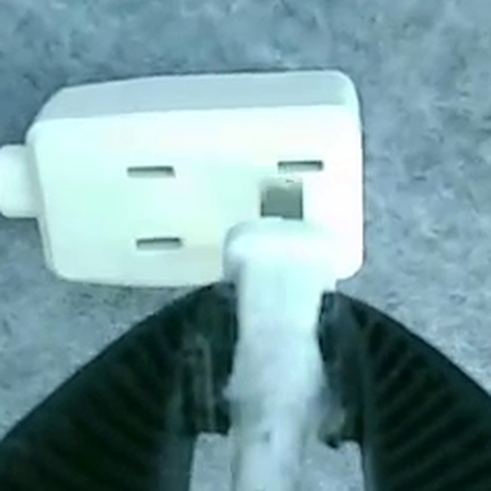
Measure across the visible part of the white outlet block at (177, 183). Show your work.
Real size: about 3.2 cm
Opposite edges: (177, 77), (177, 284)
Size in pixels = 284 - 77 = 207 px
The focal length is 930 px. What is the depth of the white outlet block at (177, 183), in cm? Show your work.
Distance = focal length * real size / size in pixels = 930 * 3.2 / 207 = 14.4 cm
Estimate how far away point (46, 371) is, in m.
0.18
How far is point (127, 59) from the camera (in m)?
0.15
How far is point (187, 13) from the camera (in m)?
0.15
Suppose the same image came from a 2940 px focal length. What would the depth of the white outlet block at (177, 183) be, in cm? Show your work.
Distance = focal length * real size / size in pixels = 2940 * 3.2 / 207 = 45.4 cm
